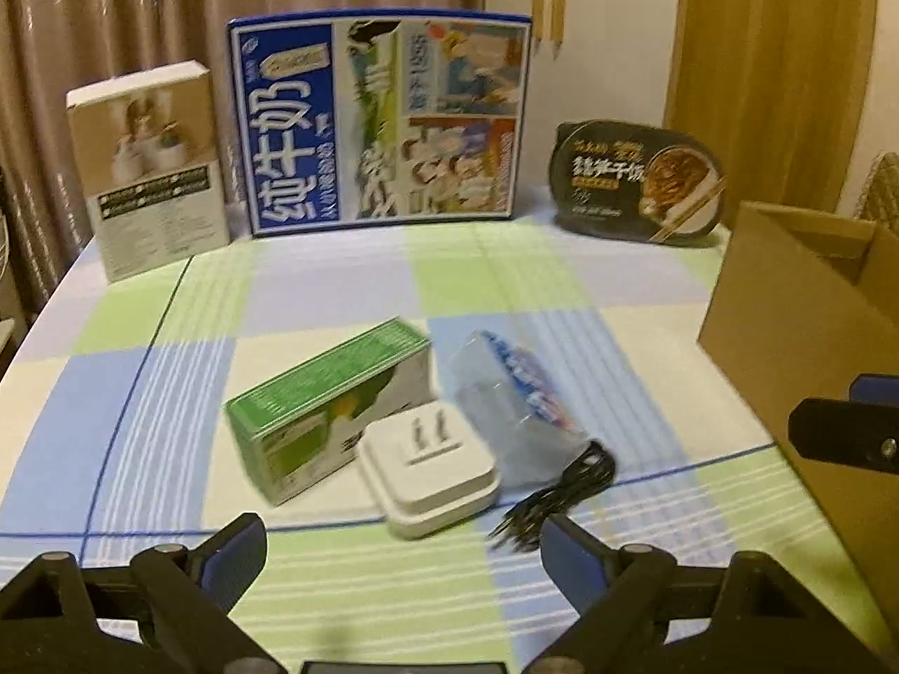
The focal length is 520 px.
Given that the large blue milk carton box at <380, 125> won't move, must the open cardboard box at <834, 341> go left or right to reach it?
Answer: Left.
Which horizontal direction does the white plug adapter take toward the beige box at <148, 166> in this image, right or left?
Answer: Left.
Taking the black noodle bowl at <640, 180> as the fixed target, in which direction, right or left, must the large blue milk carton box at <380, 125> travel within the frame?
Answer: Right.
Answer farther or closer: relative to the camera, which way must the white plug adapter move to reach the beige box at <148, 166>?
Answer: Farther.
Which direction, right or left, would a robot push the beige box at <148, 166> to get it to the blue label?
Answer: Right.
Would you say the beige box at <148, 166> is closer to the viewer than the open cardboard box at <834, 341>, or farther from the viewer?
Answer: Farther.
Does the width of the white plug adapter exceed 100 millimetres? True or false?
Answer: False.
